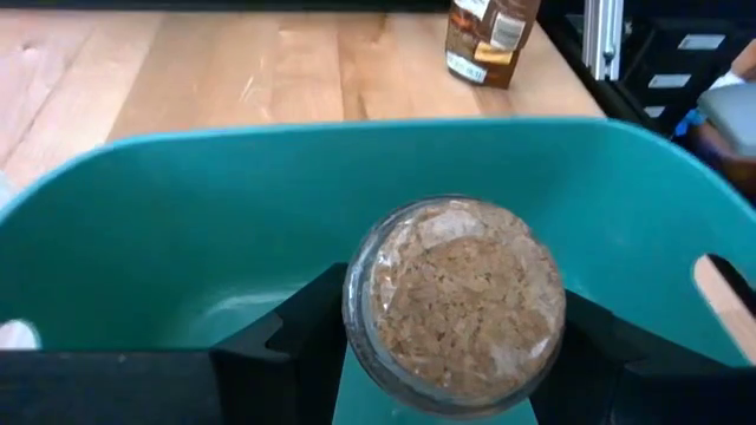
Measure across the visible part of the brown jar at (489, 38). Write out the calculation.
Physical size ~ 5.6 cm
Edge pixels: (448, 30), (523, 45)
Apparent size = sqrt((523 - 448)**2 + (45 - 30)**2) = 76 px
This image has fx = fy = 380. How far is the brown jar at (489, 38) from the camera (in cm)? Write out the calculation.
Depth = focal length * physical size / apparent size = 380 * 5.6 / 76 = 28.0 cm
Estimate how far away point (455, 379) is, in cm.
6.8
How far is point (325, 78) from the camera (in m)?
0.275
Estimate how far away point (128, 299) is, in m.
0.136
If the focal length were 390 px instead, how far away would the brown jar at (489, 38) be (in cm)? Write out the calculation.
Depth = focal length * physical size / apparent size = 390 * 5.6 / 76 = 28.7 cm
